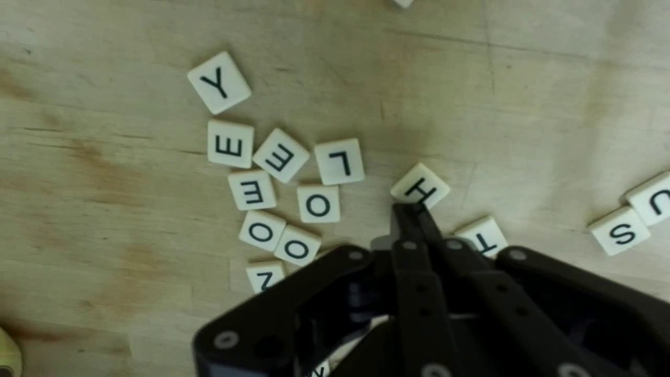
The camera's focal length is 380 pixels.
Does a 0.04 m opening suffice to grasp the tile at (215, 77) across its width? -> yes
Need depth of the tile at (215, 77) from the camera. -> approx. 14.8 cm
